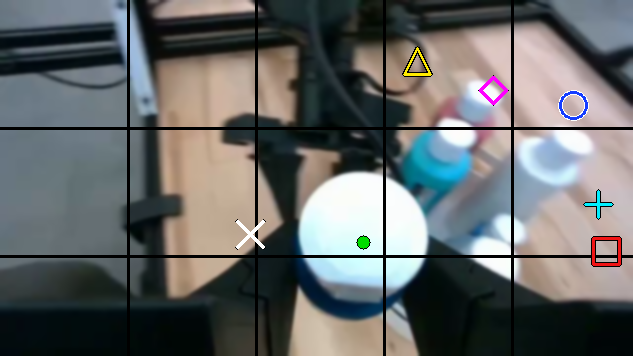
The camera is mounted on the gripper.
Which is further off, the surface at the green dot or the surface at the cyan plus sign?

the surface at the cyan plus sign

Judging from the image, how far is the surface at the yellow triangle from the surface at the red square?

36.8 cm

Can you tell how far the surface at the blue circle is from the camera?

51.4 cm

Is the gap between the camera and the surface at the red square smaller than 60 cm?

yes

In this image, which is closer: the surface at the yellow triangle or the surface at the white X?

the surface at the white X

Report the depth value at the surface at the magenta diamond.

26.2 cm

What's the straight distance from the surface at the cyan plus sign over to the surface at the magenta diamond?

29.2 cm

